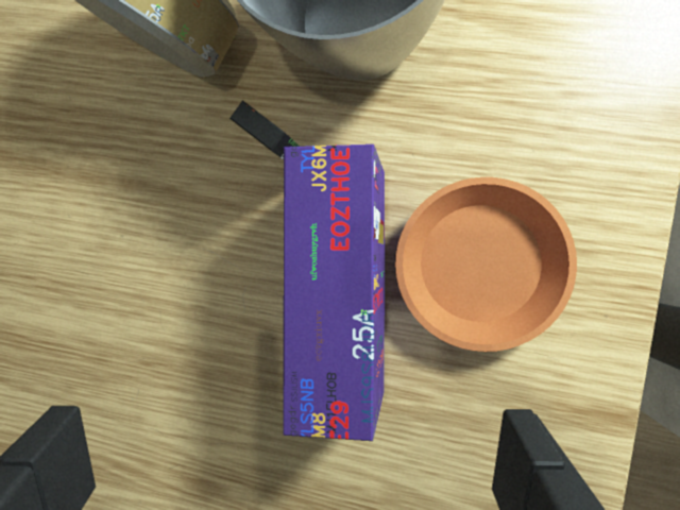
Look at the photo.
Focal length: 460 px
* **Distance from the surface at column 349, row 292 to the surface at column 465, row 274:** 3.3 inches
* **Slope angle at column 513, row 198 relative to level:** 56 deg
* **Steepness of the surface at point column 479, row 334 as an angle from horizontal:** 55 deg
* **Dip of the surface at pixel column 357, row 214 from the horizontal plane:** 0 deg
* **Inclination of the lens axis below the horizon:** 81 deg
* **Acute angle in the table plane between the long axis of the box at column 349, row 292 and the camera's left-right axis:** 90 deg
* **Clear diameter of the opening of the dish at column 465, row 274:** 3.1 inches
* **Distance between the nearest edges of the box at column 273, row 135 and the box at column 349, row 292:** 0.2 inches
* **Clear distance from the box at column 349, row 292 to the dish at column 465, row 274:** 0.3 inches
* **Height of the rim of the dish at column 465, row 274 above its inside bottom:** 0.5 inches
